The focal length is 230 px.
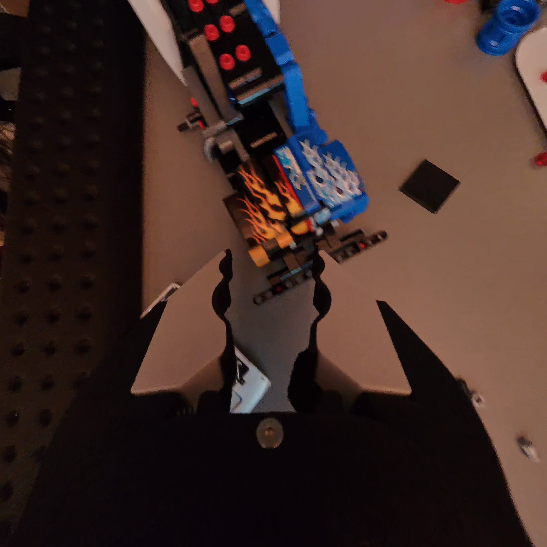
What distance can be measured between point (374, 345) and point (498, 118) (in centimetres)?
23.8

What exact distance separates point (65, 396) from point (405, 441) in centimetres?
19.8

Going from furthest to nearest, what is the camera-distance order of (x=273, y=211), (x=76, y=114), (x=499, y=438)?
(x=76, y=114) > (x=499, y=438) > (x=273, y=211)

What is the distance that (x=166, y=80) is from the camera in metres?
0.205

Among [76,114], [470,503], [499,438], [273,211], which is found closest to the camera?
[470,503]

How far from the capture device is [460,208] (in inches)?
7.01

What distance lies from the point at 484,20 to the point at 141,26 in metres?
0.302

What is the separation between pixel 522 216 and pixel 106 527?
268 mm

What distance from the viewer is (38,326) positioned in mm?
158

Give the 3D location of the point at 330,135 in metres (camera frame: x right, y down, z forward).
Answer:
(0.047, -0.114, 0.191)

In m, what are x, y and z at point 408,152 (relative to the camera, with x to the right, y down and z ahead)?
(0.108, -0.097, 0.186)

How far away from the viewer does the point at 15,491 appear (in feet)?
0.470

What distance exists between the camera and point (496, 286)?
0.553 ft

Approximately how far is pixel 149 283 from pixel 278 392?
128 millimetres

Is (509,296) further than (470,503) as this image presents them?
Yes

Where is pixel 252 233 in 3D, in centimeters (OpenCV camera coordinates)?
(-1.2, -2.2, 12.5)

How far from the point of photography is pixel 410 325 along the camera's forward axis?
168 millimetres

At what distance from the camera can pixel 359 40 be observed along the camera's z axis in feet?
0.665

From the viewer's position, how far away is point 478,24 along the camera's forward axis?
0.654 ft

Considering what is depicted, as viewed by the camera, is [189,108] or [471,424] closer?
[471,424]

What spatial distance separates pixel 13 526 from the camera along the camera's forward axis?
0.140 m

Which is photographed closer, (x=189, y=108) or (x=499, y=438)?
(x=499, y=438)

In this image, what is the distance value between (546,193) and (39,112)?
39.8cm
